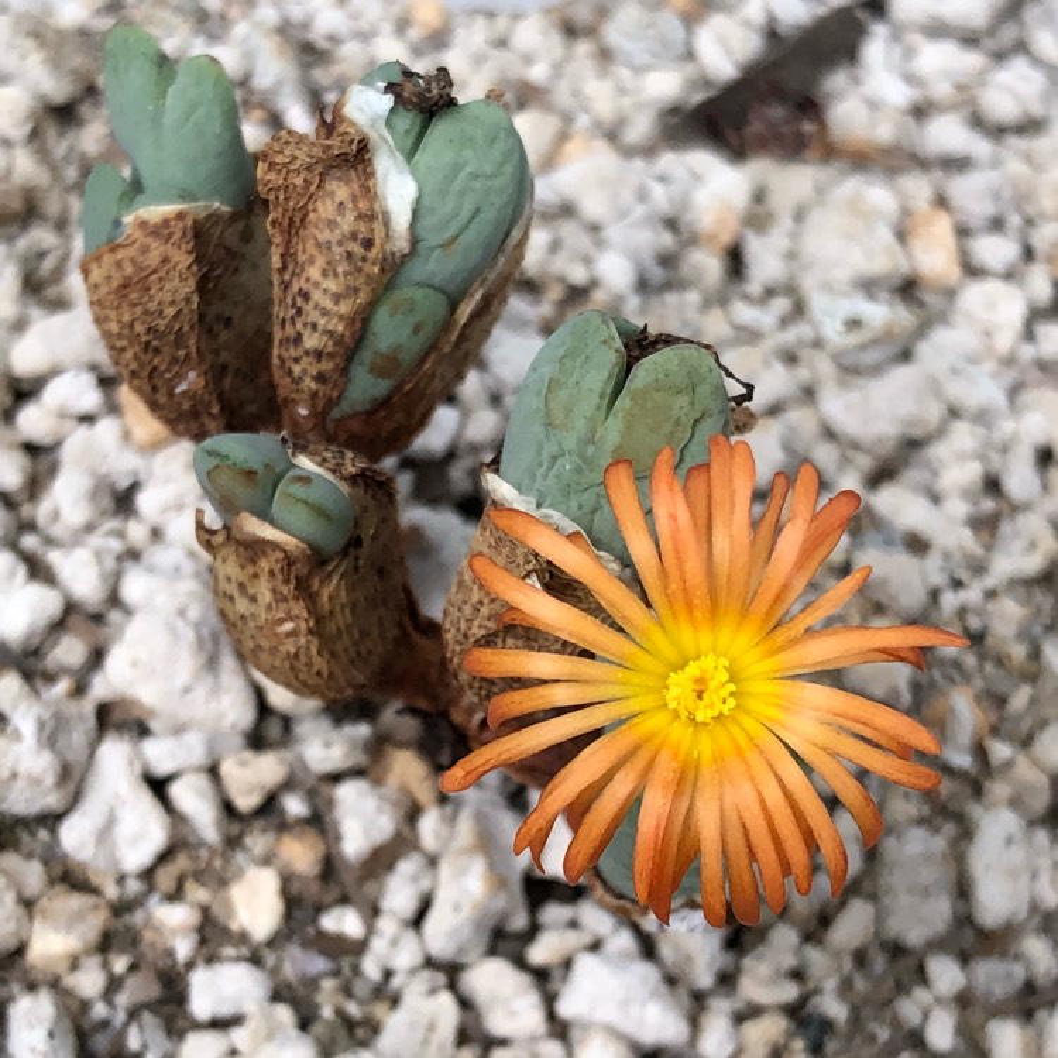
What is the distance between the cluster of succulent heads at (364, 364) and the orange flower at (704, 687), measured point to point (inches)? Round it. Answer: My estimate is 1 inch.
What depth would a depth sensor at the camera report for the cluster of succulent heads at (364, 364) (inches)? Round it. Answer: Looks like 4 inches.
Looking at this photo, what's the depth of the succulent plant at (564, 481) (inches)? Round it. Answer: I'd estimate 4 inches.
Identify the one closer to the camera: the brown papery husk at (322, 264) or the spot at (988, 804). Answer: The brown papery husk at (322, 264).
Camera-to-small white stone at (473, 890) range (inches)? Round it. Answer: The small white stone at (473, 890) sits about 4 inches away.
